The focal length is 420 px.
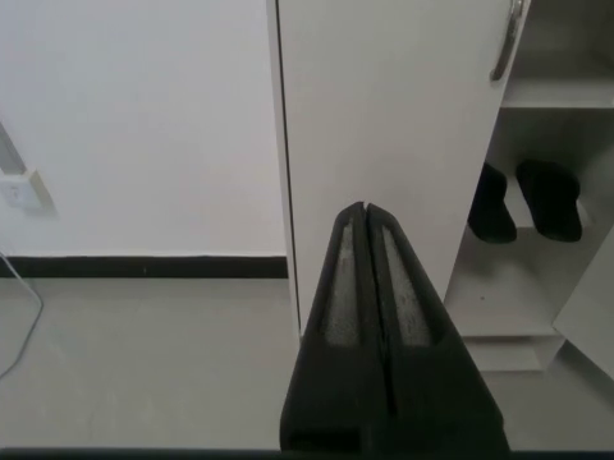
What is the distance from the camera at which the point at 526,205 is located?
76.7cm

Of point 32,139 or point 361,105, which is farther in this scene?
point 32,139

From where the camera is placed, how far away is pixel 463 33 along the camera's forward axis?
44.9 cm

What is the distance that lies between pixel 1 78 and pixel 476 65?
33.38 inches

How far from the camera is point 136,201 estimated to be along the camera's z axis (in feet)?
3.254

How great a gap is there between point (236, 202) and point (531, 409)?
0.802 metres

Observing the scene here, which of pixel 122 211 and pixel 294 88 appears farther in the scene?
pixel 122 211

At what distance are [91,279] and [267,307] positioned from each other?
0.490 m

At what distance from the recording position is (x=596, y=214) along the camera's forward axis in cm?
70.6

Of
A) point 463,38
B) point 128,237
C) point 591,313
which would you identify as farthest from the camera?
point 128,237

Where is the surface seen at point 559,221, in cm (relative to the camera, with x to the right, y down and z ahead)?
(44.3, -1.5, 70.4)

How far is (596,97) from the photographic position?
1.769 ft

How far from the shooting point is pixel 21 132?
884 mm

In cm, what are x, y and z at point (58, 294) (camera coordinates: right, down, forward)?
(-64.7, 16.9, 111.0)

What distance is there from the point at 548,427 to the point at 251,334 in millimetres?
686

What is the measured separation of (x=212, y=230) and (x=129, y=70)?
0.402m

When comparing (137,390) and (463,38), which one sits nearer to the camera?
(463,38)

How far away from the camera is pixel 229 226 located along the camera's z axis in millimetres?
1034

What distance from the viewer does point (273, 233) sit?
1046 mm

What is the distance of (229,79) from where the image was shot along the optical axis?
31.37 inches

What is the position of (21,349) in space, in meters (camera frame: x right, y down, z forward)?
(-0.670, 0.281, 1.001)

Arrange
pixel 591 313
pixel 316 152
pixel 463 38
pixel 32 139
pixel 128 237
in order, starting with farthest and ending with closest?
pixel 128 237, pixel 32 139, pixel 591 313, pixel 316 152, pixel 463 38

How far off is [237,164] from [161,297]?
428 millimetres
